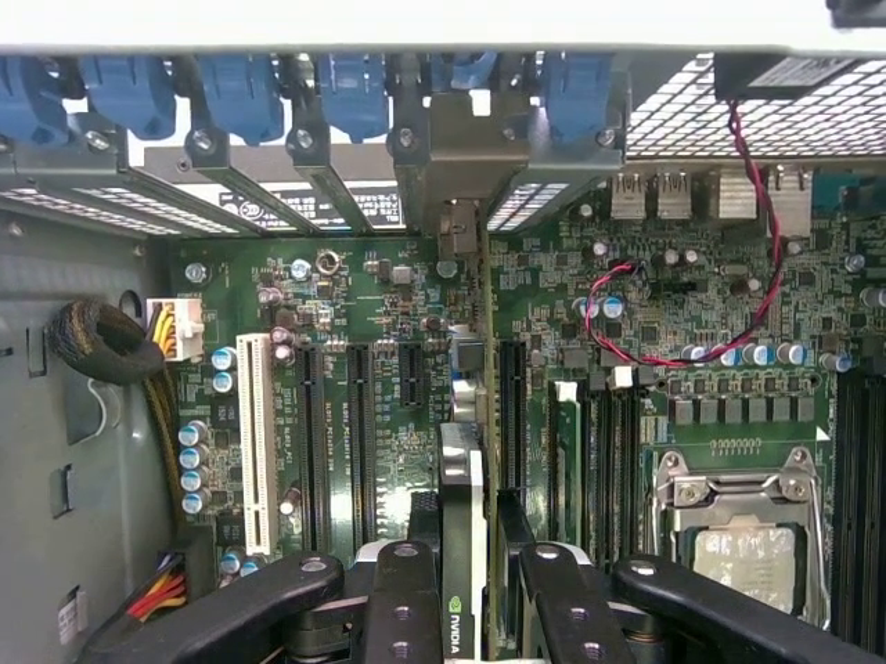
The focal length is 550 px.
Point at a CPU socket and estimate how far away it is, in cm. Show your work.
Pixel: (745, 529)
Edge pixels: (653, 540), (823, 537)
Span in pixels = sqrt((823 - 653)^2 + (540 - 537)^2) = 170 px
Real span: about 7.3 cm
Distance from the camera = focal length * real span / span in pixels = 550 * 7.3 / 170 = 23.6 cm
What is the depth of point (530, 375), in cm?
22.4
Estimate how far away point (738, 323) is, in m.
0.23
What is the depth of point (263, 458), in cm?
21.2
